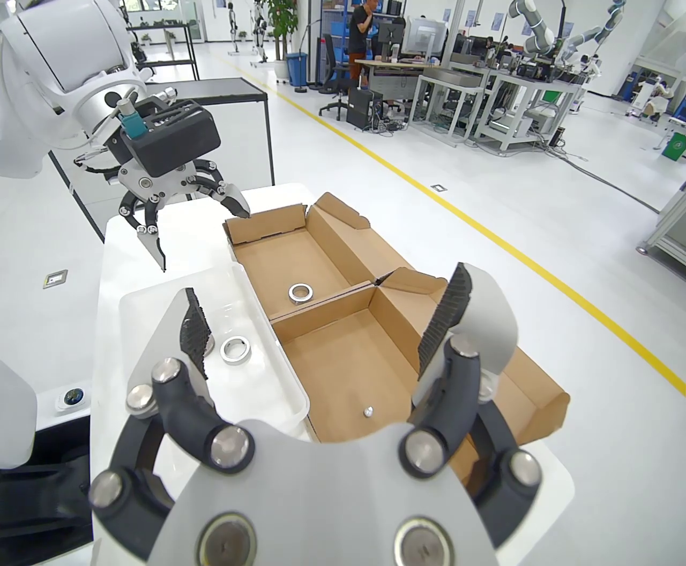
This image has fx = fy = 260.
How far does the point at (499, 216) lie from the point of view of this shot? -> 2.12 metres
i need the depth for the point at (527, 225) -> 2.05 metres
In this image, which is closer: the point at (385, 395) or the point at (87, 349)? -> the point at (385, 395)
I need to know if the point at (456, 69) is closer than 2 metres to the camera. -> no
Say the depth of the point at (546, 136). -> 3.41 metres
